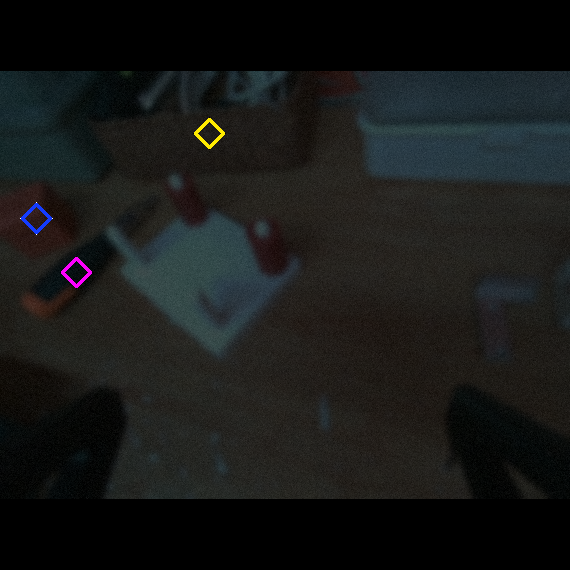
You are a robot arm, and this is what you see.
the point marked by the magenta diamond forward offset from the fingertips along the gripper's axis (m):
0.255
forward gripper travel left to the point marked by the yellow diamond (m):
0.357
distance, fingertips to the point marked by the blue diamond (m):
0.415
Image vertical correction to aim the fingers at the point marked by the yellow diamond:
up
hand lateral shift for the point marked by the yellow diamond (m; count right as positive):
-0.091
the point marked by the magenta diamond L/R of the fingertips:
left
